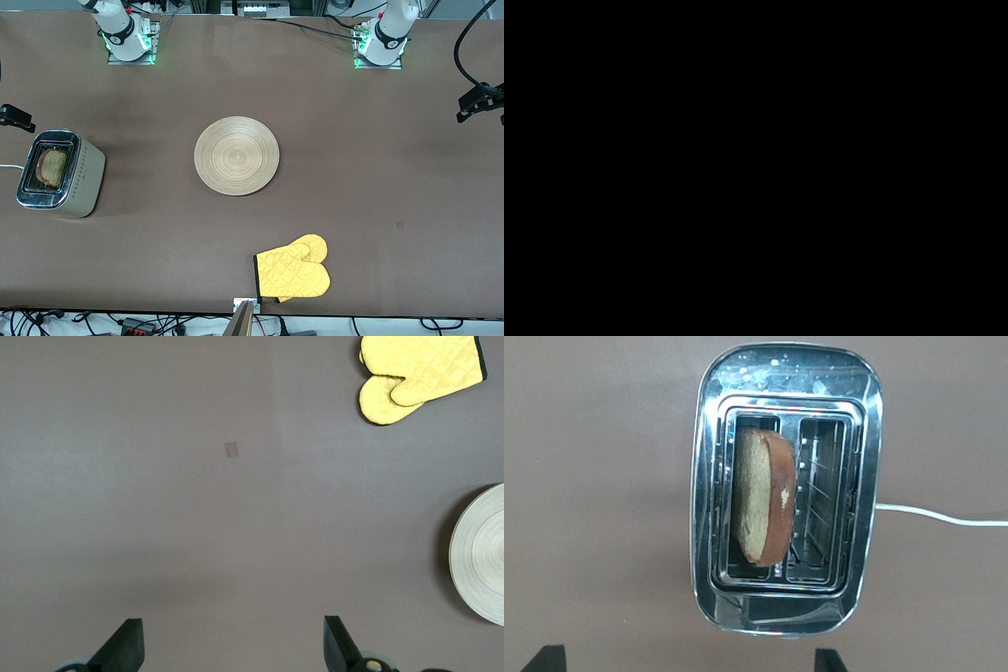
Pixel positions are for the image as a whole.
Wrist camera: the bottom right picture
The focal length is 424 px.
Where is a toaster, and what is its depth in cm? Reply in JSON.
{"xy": [786, 384], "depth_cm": 33.2}
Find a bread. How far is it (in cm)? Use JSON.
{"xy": [763, 509], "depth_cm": 31.9}
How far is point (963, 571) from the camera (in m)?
0.551
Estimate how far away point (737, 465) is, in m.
0.397
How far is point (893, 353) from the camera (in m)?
0.504
